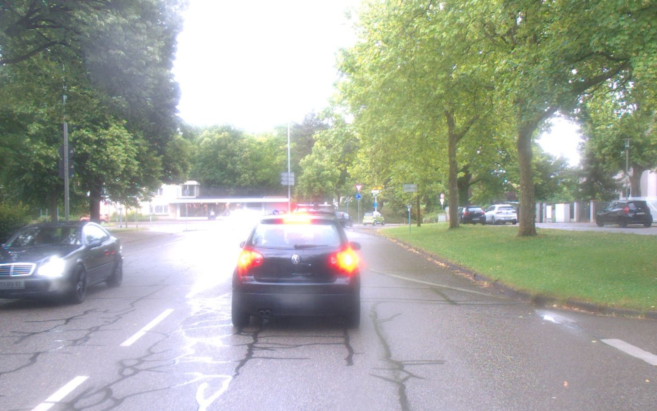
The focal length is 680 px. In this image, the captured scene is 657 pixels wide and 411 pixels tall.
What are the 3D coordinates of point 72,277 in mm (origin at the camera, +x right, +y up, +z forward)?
(-4446, -1191, 11805)

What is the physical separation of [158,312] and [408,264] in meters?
11.7

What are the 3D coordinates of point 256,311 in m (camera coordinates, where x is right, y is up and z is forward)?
(-0.92, -1.27, 8.60)

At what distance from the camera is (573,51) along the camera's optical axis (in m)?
13.8

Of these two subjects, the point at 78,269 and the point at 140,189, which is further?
the point at 140,189

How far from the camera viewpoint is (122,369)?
21.6 feet

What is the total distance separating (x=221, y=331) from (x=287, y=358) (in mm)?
997

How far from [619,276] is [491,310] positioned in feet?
12.3

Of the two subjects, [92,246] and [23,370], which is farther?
[92,246]

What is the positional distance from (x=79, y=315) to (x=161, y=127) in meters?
11.6

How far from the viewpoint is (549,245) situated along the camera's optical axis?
72.7ft

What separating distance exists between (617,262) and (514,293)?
11.2ft

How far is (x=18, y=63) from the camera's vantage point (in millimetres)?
19770

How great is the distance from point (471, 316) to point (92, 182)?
39198 mm

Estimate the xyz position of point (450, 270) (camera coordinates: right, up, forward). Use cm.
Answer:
(346, -175, 1945)

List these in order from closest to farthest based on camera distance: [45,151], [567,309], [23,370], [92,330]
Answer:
[23,370] < [92,330] < [567,309] < [45,151]

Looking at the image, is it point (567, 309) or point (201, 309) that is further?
point (567, 309)

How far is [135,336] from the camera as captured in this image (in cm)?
827

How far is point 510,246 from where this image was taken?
23630mm

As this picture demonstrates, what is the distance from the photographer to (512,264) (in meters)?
17.5

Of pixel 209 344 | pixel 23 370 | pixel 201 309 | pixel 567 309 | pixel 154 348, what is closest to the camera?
pixel 23 370

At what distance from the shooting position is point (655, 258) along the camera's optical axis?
598 inches

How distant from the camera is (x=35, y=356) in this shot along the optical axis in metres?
7.27
